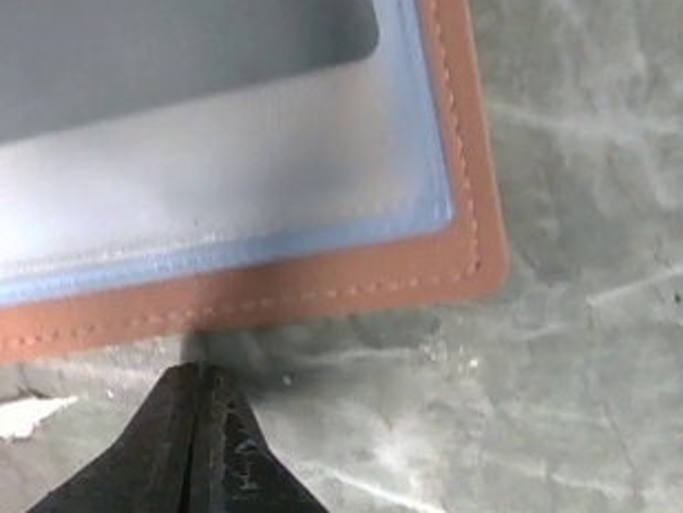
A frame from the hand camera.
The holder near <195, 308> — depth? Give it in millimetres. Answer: 140 mm
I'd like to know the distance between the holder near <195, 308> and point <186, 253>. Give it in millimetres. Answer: 12 mm
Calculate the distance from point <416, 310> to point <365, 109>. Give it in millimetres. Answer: 34 mm
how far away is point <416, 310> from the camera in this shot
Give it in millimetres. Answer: 142 mm
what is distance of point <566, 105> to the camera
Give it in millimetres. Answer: 126 mm
